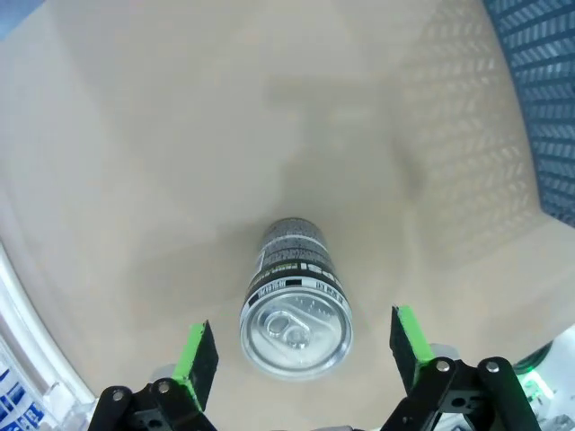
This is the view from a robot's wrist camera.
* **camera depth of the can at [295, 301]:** 16.5 centimeters
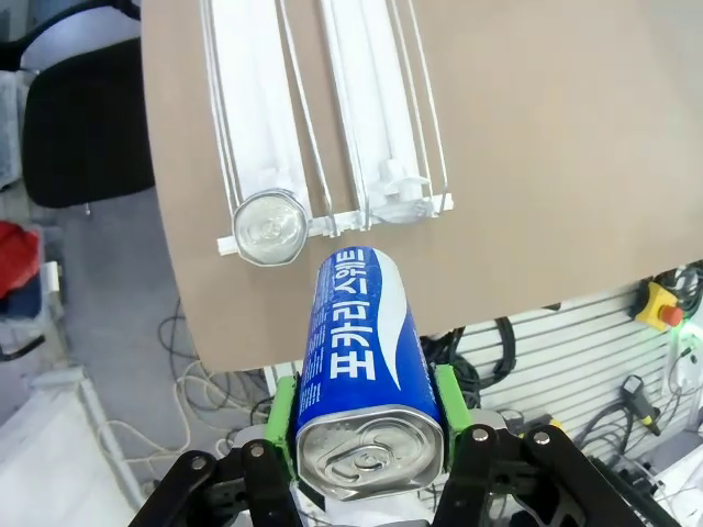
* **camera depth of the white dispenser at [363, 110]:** 37.9 centimeters
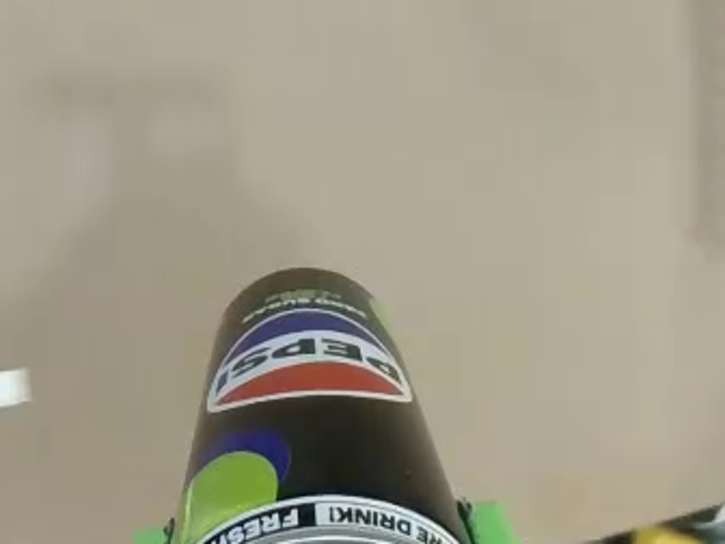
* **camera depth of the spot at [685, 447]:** 48.4 centimeters
